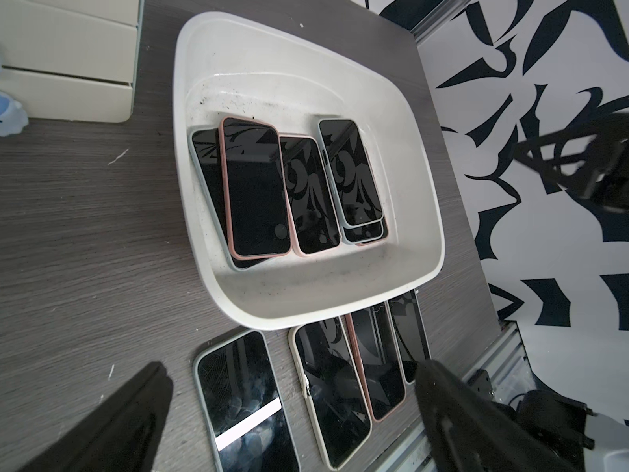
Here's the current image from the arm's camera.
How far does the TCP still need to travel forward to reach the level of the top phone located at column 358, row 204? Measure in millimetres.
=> I'd say 290 millimetres.
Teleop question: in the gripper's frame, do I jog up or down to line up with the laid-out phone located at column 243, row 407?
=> You'd move down.
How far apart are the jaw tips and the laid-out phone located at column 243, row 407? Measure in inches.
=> It measures 7.8 inches.
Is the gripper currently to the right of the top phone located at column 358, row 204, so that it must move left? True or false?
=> False
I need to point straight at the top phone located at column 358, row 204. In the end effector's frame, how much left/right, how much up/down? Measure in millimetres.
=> Move 102 millimetres right and 54 millimetres down.
